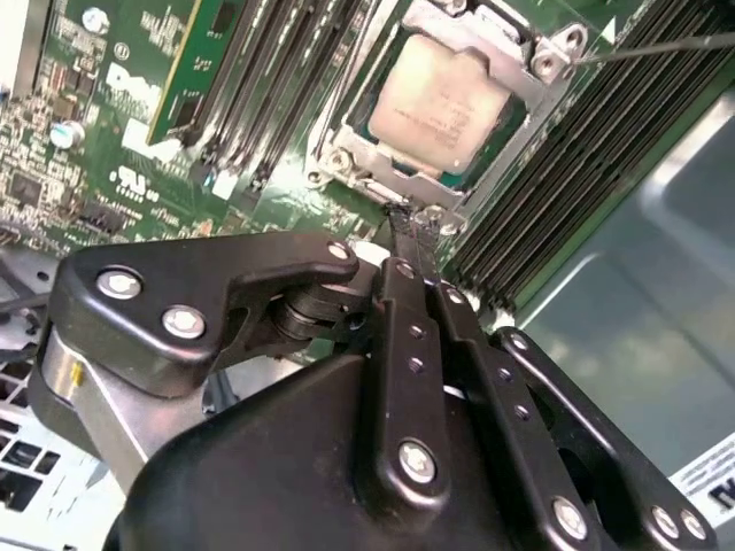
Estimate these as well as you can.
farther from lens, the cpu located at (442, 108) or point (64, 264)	the cpu located at (442, 108)
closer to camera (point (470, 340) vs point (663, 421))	point (470, 340)
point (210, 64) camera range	155 millimeters
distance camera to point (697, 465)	126 millimeters
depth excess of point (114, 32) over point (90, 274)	93 millimeters
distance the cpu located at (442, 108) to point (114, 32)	121 millimeters
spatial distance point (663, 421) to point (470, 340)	83 millimeters
